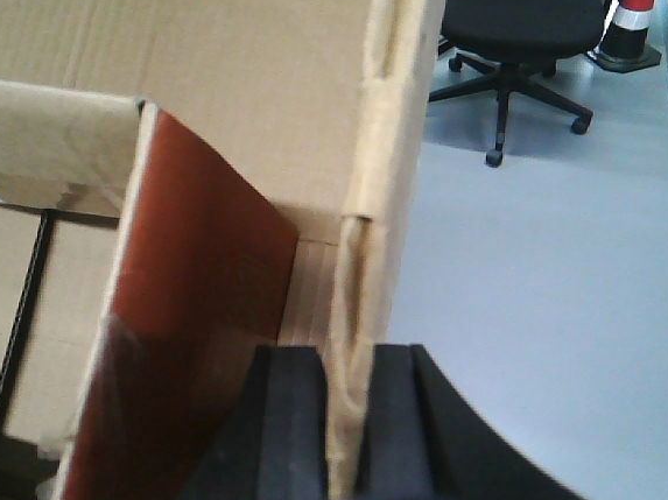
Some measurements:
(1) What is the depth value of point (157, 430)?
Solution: ~0.190 meters.
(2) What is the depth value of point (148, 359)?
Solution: ~0.177 meters.
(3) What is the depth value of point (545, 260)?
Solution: ~1.262 meters.
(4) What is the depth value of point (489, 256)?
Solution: ~1.283 meters.
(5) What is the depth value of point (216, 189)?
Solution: ~0.204 meters.
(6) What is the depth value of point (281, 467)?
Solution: ~0.081 meters.
